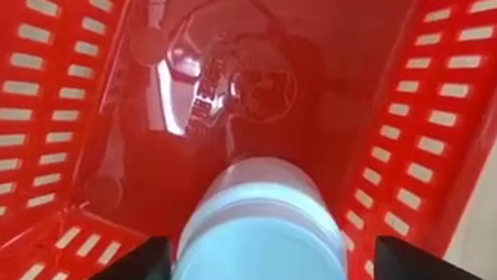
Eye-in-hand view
Estimate the left/right move needed to align the gripper with the red basket seen at (28, 120). 6.7cm to the left
How far must the jaws travel forward to reach the level of the red basket seen at (28, 120)? 3.2cm
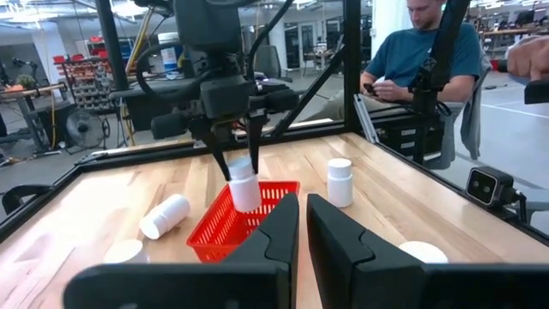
Estimate the left/right move needed to align the gripper with the basket seen at (236, 221). 7.2cm to the left
How far must the jaws travel forward to reach the level of the bottle seen at (243, 186)? 22.9cm
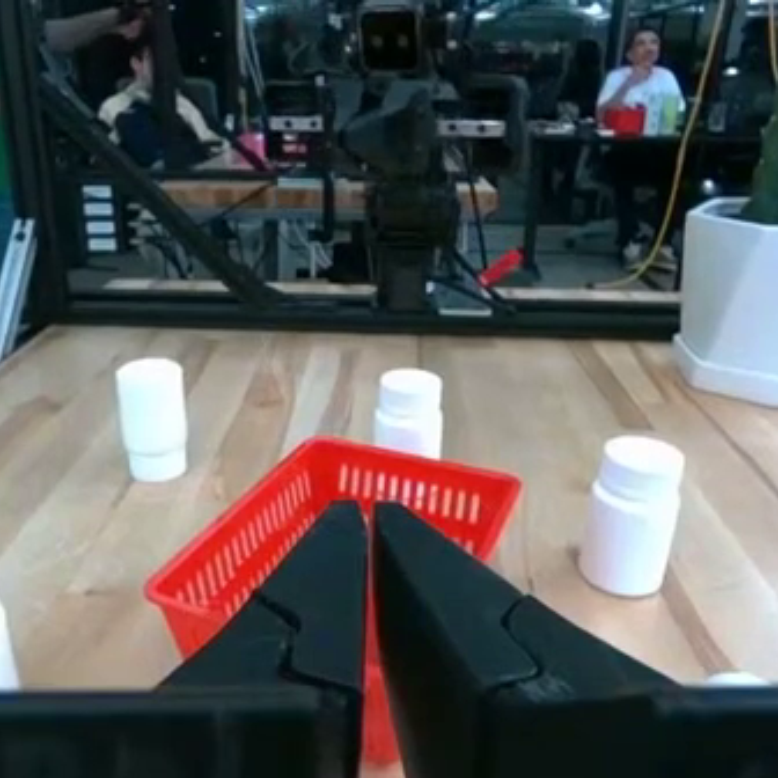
Estimate the left/right move needed to align the gripper with the basket seen at (241, 547). 4.2cm to the left
How far must the jaws travel forward to reach the level of the basket seen at (241, 547)? 19.0cm
